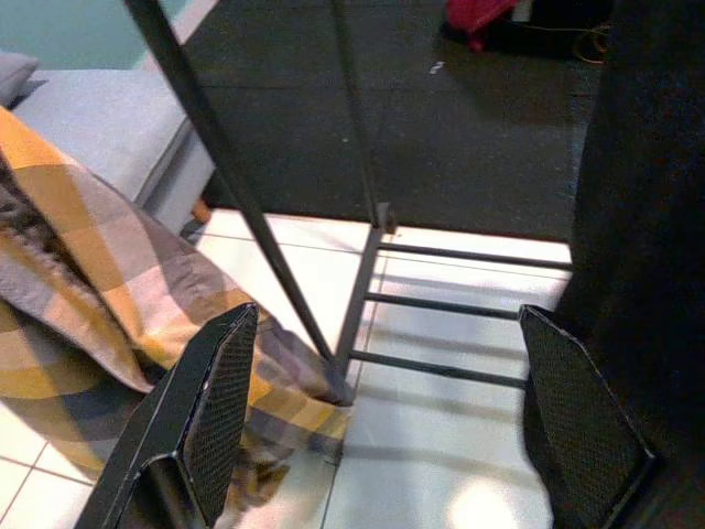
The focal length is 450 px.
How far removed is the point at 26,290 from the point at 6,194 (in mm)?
47

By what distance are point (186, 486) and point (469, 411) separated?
0.800 metres

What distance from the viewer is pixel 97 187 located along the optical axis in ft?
0.813

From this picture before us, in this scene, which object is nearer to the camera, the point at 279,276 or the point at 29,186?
the point at 29,186

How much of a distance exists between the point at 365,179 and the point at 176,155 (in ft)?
1.221

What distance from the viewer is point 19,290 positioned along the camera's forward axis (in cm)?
21.6

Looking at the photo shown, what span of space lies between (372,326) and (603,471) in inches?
32.76

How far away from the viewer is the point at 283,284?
0.479 metres

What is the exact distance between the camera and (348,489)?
763 millimetres

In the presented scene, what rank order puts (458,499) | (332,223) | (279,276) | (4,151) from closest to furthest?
(4,151) → (279,276) → (458,499) → (332,223)

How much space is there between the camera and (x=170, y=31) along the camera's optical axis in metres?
0.282

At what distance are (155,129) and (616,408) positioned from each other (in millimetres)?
870

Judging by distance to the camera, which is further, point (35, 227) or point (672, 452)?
point (35, 227)

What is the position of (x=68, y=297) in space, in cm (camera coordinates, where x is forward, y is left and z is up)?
(23.0, 14.7, -2.0)

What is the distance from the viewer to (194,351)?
88 millimetres

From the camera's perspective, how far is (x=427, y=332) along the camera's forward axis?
87.7cm

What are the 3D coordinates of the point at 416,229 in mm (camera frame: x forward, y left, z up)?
(979, -138, 64)

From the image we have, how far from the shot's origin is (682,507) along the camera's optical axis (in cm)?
6.9

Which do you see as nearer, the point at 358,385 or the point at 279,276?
the point at 279,276

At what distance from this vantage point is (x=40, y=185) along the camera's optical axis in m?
0.216

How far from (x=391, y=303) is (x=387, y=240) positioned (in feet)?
0.468

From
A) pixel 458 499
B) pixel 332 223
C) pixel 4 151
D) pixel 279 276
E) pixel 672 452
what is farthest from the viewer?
pixel 332 223

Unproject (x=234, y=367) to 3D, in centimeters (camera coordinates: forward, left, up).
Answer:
(9.1, 2.5, -2.2)
